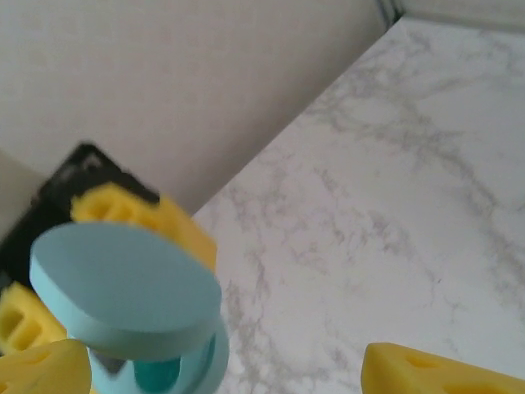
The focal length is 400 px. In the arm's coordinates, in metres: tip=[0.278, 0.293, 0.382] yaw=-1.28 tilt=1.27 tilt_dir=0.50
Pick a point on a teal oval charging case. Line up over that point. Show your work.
Teal oval charging case: pixel (127, 294)
Spot straight below the gripper: (225, 357)
Error right in the image: about -0.013 m
Error up in the image: about 0.010 m
Image right, in the arm's axes = (cos(yaw), sin(yaw)) = (cos(-1.28), sin(-1.28)) = (0.287, -0.958)
Image up, in the arm's axes = (-sin(yaw), cos(yaw)) = (0.958, 0.287)
Move = error right * image right + error up * image up = -0.013 * (0.287, -0.958) + 0.010 * (0.958, 0.287) = (0.006, 0.015) m
New position = tip + move = (0.278, 0.293) + (0.006, 0.015) = (0.284, 0.308) m
Distance to move = sqrt(0.006^2 + 0.015^2) = 0.016 m
Lined up to begin with (within 0.02 m)? 0.016 < 0.02, so yes
